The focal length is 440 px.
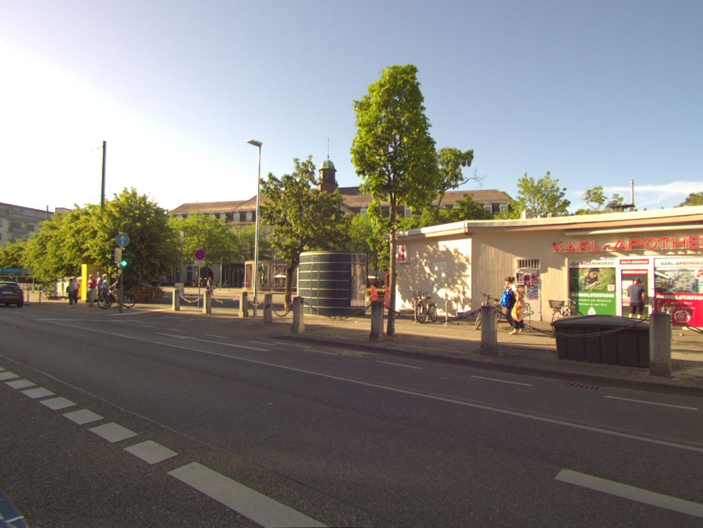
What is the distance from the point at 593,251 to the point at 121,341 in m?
16.4

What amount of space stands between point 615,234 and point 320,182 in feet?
45.0

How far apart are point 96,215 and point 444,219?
25.1 metres

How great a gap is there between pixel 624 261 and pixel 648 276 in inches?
35.5

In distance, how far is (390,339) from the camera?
11.8m

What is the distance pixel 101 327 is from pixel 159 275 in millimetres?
15173

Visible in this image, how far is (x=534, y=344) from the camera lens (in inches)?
455

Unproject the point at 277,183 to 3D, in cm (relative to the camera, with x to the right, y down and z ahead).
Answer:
(-387, -404, 2257)

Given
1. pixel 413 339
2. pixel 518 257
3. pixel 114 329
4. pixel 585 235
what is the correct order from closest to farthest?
1. pixel 413 339
2. pixel 114 329
3. pixel 585 235
4. pixel 518 257

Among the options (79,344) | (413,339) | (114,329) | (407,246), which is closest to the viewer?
(79,344)

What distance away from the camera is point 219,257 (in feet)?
256

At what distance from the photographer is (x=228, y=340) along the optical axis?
40.3ft

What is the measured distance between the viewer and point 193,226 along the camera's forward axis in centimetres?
7845

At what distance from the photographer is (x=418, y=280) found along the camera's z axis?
21.8 m

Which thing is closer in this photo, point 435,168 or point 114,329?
point 435,168

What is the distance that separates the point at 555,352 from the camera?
10.1 m

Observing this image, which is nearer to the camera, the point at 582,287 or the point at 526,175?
the point at 582,287

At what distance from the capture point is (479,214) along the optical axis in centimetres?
2951

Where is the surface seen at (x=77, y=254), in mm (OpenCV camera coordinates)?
(-19939, -686, 30856)

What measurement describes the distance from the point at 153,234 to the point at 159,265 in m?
2.08

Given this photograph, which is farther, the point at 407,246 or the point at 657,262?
the point at 407,246

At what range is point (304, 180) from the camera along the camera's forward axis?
23305 mm

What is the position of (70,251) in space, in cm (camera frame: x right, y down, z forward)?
(-2028, -91, 3053)
